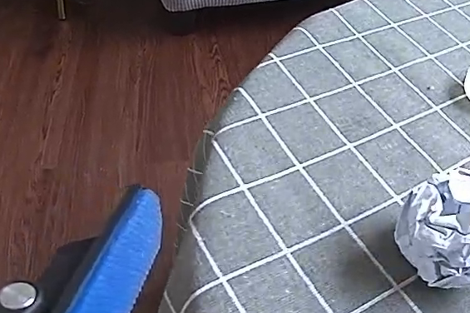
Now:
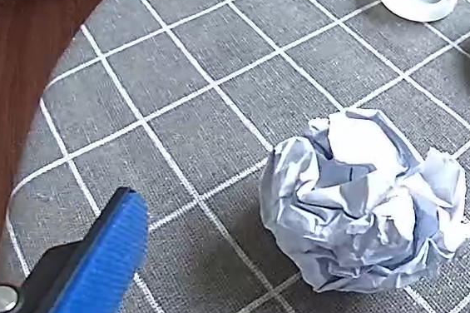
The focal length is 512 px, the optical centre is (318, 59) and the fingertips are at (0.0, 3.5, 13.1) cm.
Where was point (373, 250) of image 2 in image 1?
out of view
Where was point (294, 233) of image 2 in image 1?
[424, 243]
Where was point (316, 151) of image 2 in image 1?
[438, 193]
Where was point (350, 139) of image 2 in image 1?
[461, 187]
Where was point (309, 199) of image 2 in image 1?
[436, 222]
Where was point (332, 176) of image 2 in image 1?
[448, 209]
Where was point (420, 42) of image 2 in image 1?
out of view
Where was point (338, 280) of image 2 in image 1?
[445, 277]
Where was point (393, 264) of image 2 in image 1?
out of view
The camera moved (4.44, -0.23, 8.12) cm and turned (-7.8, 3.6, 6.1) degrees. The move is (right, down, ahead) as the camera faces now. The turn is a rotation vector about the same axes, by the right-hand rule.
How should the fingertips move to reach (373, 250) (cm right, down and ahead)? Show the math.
In image 1: out of view, so can't triangulate
Depth ≈ 12.7 cm
Right of the camera ≈ 1.5 cm
Down from the camera ≈ 5.0 cm
From the fingertips = (right, down, depth) − fingertips = (1.5, 5.0, 12.7) − (0.0, 3.5, 13.1) = (1.5, 1.5, -0.4) cm
Between the fingers? maybe
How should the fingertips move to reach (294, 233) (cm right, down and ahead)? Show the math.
In image 1: (424, 243)
Lens distortion: too large to triangulate
Depth ≈ 13.1 cm
Right of the camera = (x − centre x) × depth ÷ focal length = (294 − 318) × 13.1 ÷ 512 = -0.6 cm
Down from the camera = (y − centre y) × depth ÷ focal length = (233 − 59) × 13.1 ÷ 512 = 4.5 cm
From the fingertips = (right, down, depth) − fingertips = (-0.6, 4.5, 13.1) − (0.0, 3.5, 13.1) = (-0.6, 1.0, 0.0) cm
Between the fingers? maybe
